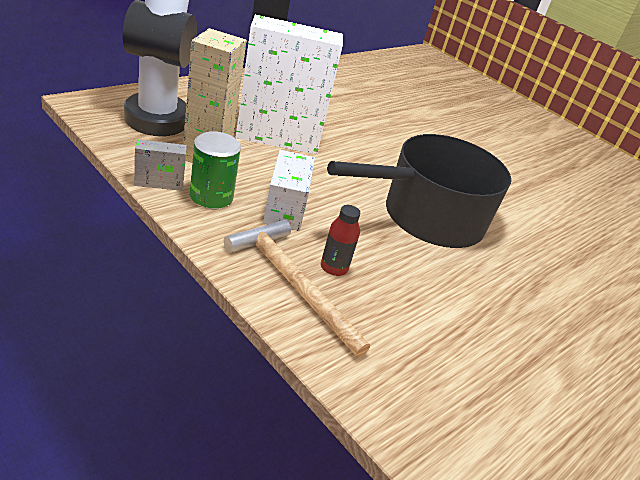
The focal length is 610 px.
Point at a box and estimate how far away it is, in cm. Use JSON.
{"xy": [213, 85], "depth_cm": 101.3}
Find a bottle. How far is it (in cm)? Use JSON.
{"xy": [341, 241], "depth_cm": 90.8}
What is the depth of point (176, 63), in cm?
108.8
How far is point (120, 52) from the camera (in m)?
2.988
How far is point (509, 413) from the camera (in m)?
0.804
